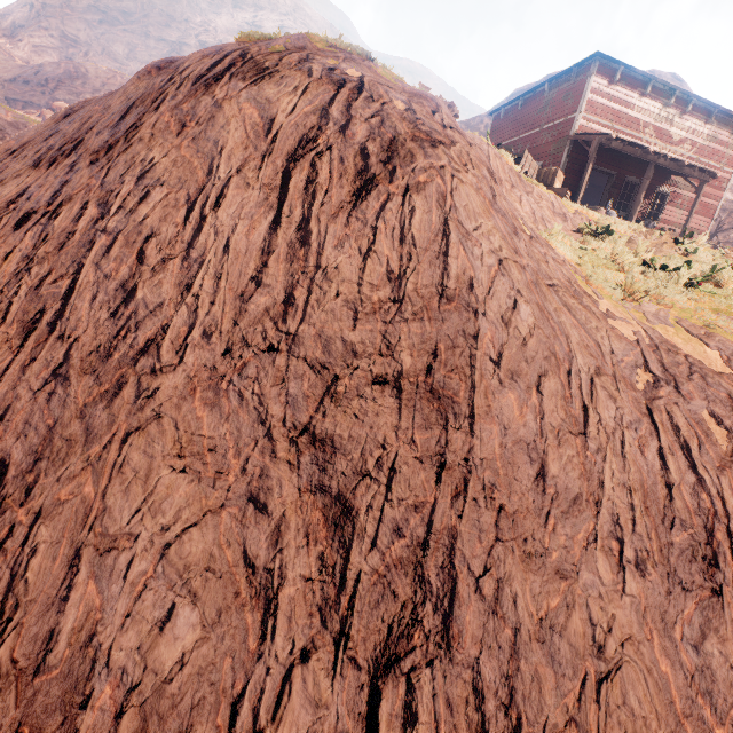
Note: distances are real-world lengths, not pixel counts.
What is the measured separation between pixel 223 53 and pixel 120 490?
6.54 metres

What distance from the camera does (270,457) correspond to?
10.4 ft

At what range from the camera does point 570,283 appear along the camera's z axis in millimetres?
5133

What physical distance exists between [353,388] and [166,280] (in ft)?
7.34

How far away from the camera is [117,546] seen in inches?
114

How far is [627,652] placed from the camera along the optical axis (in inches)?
116

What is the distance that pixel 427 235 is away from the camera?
3.61 meters

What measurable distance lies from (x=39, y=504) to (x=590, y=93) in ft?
72.5

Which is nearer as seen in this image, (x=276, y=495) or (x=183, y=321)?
(x=276, y=495)

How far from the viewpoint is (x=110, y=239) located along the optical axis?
13.3ft

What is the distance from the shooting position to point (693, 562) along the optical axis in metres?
3.21

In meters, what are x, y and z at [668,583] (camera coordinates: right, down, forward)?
(2.58, 1.86, 3.13)

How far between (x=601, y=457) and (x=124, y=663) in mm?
4251

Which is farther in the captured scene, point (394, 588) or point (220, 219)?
point (220, 219)

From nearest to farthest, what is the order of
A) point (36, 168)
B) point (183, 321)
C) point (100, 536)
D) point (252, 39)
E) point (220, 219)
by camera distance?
point (100, 536) < point (183, 321) < point (220, 219) < point (36, 168) < point (252, 39)

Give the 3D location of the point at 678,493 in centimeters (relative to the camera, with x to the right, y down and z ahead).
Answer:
(293, 119, 344)

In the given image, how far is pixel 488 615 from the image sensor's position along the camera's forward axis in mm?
2912

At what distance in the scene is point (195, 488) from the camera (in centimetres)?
306

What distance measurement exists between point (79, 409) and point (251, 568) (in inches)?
83.0

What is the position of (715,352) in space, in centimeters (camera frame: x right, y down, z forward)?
(430, -18, 452)

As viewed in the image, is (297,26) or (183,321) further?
(297,26)

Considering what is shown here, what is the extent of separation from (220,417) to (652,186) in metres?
23.3

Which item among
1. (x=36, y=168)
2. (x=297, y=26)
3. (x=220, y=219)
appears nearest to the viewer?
(x=220, y=219)
